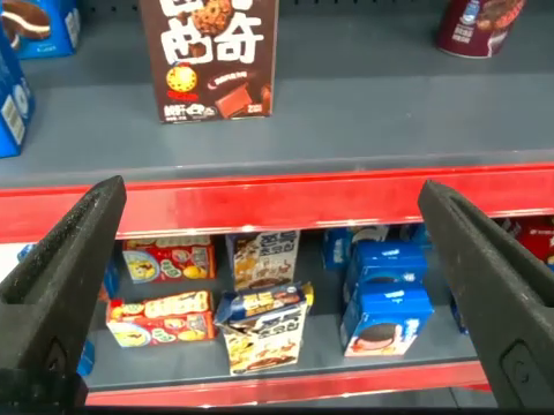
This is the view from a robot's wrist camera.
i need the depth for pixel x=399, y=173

27.3cm

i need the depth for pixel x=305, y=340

58.5cm

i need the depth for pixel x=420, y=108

32.5cm

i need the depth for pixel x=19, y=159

25.2cm

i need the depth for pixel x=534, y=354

8.1cm

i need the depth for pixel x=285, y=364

55.0cm

